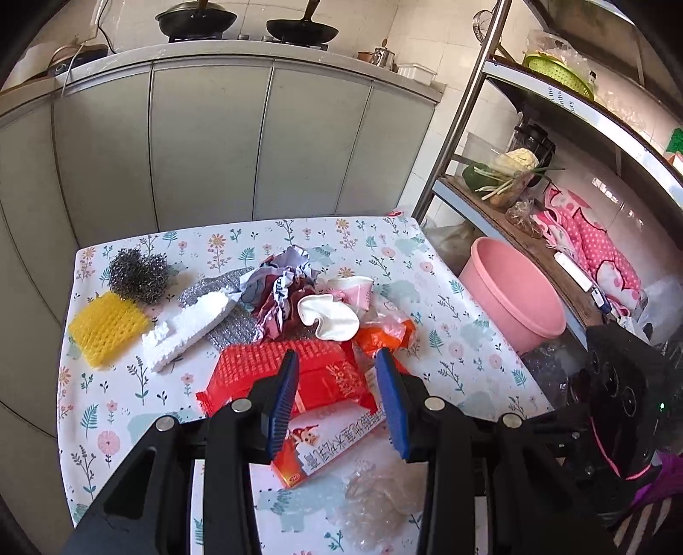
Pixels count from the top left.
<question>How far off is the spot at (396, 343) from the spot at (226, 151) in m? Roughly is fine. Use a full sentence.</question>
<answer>The vector from the spot at (226, 151) to the spot at (396, 343) has a length of 0.87 m.</answer>
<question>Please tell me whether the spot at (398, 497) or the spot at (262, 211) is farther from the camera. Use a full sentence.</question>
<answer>Of the spot at (398, 497) and the spot at (262, 211), the one with the larger depth is the spot at (262, 211).</answer>
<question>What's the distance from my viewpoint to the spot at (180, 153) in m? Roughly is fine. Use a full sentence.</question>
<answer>The spot at (180, 153) is at a depth of 0.67 m.</answer>
